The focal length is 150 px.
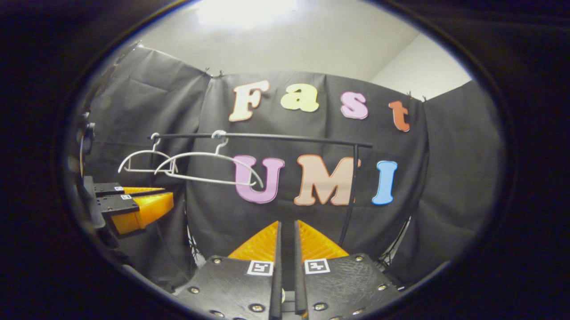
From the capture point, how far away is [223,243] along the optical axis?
765 millimetres

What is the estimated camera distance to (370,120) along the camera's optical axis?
73.8 cm

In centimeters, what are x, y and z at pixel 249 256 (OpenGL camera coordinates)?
(-2.6, -7.4, -7.8)

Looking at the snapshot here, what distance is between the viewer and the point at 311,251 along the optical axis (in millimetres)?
83

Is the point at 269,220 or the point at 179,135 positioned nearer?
the point at 179,135

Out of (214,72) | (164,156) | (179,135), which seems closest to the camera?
(179,135)

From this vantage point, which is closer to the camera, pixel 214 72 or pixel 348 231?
pixel 348 231

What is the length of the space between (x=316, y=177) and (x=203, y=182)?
71.6cm

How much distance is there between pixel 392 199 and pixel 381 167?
23.5cm

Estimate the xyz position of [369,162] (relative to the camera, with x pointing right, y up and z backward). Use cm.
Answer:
(47.7, 0.4, -70.5)

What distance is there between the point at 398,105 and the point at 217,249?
5.827 ft

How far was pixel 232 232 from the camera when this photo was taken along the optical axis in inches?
30.41

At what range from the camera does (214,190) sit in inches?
31.93

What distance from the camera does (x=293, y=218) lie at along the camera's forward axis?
0.748m

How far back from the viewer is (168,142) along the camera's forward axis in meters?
0.620

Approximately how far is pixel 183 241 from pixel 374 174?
4.620 ft

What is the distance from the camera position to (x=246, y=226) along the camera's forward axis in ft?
2.534

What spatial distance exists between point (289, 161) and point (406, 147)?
779 millimetres

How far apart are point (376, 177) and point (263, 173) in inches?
25.69

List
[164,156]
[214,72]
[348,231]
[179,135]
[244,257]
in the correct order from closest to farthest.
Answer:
[244,257] < [179,135] < [164,156] < [348,231] < [214,72]

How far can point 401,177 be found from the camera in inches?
25.80

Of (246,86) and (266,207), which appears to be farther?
(246,86)

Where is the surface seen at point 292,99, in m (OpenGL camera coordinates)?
(0.041, 0.459, -0.816)
